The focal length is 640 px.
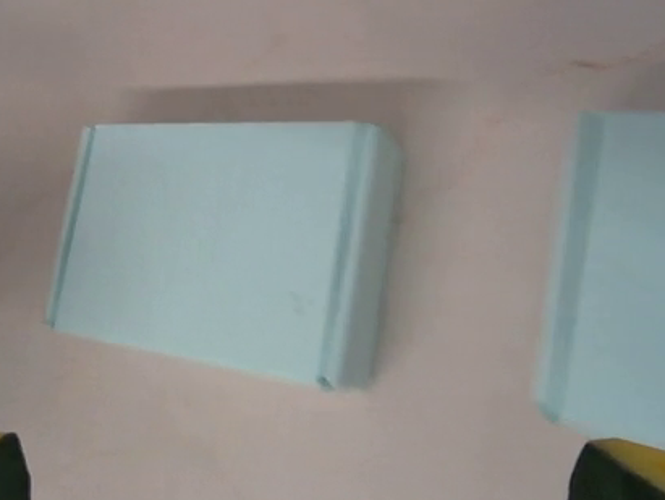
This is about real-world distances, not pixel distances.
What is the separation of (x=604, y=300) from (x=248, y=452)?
0.547 ft

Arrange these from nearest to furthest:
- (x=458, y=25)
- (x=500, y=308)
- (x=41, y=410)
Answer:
(x=500, y=308), (x=458, y=25), (x=41, y=410)

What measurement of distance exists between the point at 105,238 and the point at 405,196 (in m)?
0.138

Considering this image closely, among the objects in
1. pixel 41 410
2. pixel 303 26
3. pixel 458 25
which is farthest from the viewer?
pixel 41 410

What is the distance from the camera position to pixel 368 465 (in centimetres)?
26.5

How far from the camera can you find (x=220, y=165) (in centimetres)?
27.0

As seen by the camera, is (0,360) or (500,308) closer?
(500,308)

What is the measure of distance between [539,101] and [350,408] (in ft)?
0.492

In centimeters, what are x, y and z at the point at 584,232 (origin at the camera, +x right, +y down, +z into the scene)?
(8.1, -0.6, 20.9)

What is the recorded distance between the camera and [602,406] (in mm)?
198

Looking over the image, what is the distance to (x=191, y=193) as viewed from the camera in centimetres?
27.3

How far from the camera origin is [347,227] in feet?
0.803

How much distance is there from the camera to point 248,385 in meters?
0.293

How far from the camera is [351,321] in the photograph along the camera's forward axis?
0.246 m

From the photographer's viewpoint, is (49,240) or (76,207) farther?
(49,240)

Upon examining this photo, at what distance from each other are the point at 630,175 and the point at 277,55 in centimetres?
18.2

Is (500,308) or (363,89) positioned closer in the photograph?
(500,308)

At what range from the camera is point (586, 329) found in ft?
0.669

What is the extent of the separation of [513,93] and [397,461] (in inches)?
6.28

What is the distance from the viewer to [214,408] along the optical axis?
0.977 feet

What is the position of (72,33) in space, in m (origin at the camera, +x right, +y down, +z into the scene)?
(-0.163, -0.136, 0.384)

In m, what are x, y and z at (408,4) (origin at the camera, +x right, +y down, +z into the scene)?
(0.035, -0.114, 0.295)

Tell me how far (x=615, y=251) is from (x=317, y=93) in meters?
0.159
